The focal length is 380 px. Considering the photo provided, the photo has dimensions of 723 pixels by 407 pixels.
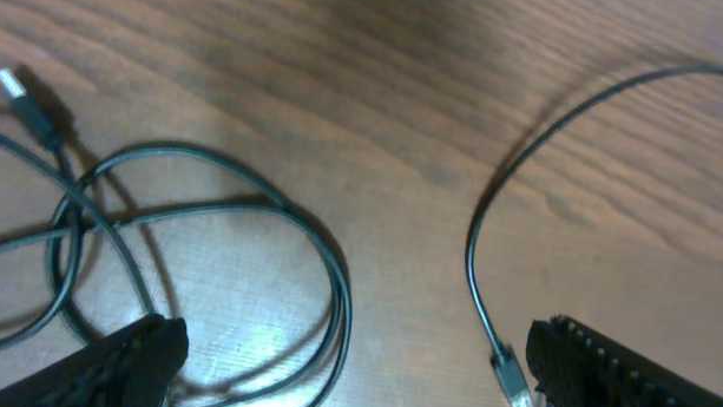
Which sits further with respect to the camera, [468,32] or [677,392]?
[468,32]

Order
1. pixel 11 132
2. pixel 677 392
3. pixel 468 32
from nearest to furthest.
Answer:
1. pixel 677 392
2. pixel 11 132
3. pixel 468 32

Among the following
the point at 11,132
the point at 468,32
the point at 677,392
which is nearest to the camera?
the point at 677,392

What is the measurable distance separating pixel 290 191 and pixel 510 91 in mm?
133

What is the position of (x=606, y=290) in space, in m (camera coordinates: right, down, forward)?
(0.157, 0.056, 0.244)

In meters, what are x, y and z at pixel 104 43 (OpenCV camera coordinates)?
(-0.114, -0.071, 0.168)

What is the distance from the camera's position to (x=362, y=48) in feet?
0.635

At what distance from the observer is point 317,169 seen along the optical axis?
7.66 inches

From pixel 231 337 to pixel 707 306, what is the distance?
12.33 inches

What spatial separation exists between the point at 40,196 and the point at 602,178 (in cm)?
29.8

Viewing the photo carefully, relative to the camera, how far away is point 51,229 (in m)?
0.169

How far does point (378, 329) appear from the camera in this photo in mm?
211

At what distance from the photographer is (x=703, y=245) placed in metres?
0.258

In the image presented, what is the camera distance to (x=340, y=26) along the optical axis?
190 mm

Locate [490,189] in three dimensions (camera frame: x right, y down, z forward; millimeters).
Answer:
(73, -8, 218)

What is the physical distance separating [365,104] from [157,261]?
0.419ft

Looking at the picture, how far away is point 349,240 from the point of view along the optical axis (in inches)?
7.96

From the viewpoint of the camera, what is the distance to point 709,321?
0.266 metres

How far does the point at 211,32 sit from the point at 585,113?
211 mm

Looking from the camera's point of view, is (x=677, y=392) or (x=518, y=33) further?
(x=518, y=33)

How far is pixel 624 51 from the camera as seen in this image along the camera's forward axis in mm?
229

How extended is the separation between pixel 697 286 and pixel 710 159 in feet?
0.281

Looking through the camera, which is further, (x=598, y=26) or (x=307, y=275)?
(x=598, y=26)
